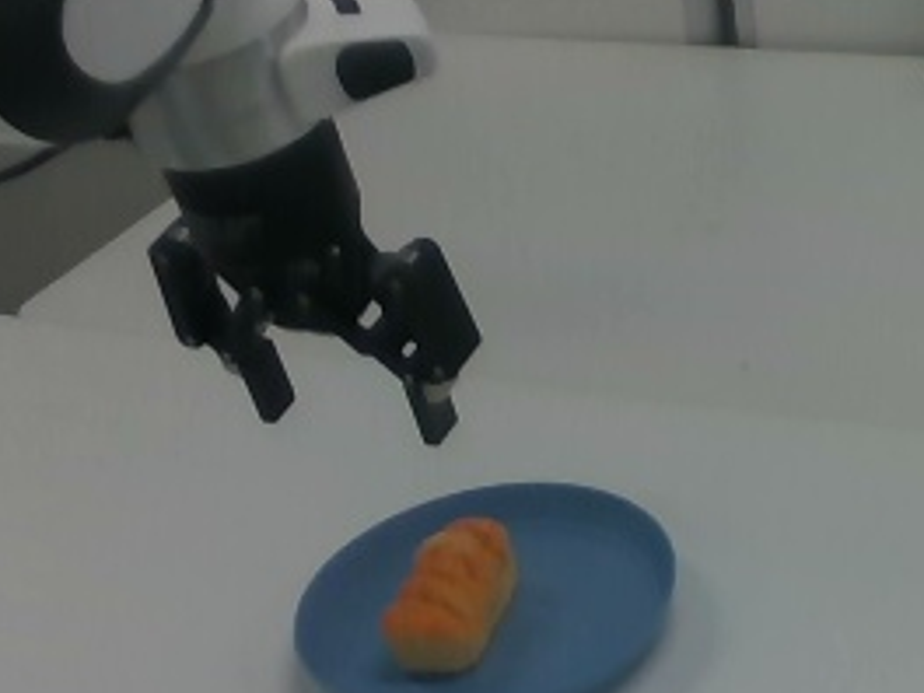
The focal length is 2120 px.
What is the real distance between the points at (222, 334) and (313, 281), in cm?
8.2
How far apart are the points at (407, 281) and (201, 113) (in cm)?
11.3
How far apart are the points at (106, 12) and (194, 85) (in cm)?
9.0
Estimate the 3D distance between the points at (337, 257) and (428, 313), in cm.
4.6
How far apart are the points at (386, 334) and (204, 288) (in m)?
0.102
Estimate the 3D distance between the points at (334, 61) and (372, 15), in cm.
2.8
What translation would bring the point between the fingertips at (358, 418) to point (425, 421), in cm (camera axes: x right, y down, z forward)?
3.7, 0.3, -3.6
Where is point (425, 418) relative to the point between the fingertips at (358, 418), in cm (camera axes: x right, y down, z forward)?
3.8, 0.2, -3.7
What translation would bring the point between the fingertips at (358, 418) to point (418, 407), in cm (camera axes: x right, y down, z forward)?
3.5, -0.3, -4.1
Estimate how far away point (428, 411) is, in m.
0.977
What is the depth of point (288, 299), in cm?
95.3
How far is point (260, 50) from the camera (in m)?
0.848
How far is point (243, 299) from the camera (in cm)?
95.3
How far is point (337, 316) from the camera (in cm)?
94.0
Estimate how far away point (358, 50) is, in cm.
87.2
